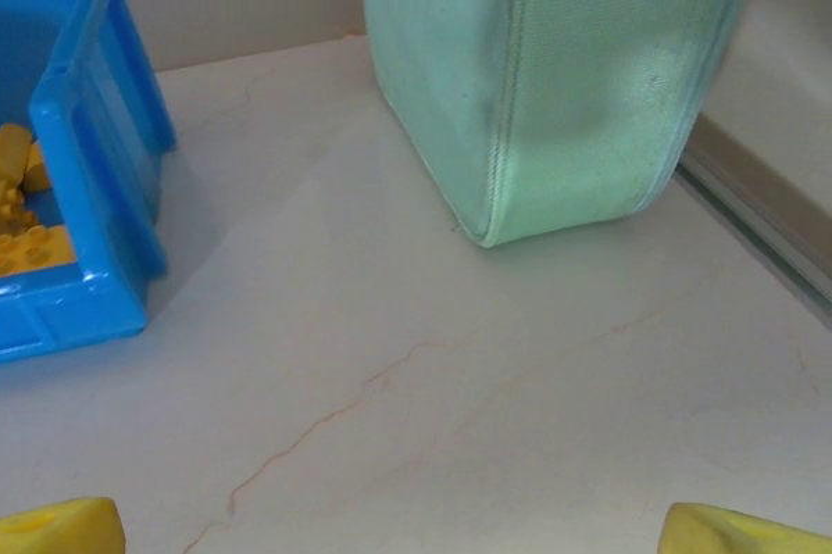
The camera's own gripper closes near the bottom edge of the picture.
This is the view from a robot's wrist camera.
### Report fingertip-to-translucent blue plastic tray at 59,68 range. Tell me briefly.
9.4 inches, roughly.

### Report fingertip-to-mint-green case at 546,111 range. Tell me briefly.
7.3 inches, roughly.

